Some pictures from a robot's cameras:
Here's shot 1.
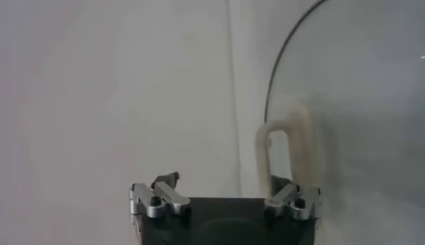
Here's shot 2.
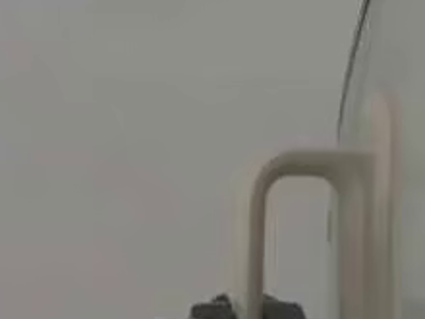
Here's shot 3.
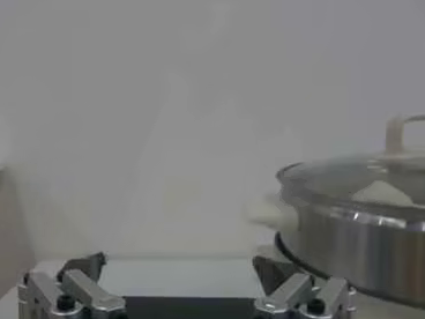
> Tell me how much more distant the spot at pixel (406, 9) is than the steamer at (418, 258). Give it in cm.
42.9 centimetres
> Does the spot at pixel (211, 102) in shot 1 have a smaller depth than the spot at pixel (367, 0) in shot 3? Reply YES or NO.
YES
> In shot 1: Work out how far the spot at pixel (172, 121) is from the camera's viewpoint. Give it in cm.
49.0 centimetres
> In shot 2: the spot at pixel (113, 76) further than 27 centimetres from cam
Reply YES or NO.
YES
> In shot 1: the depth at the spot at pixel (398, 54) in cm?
13.6 centimetres
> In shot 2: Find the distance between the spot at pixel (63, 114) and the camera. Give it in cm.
55.1 centimetres
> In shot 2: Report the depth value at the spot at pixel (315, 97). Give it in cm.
54.0 centimetres
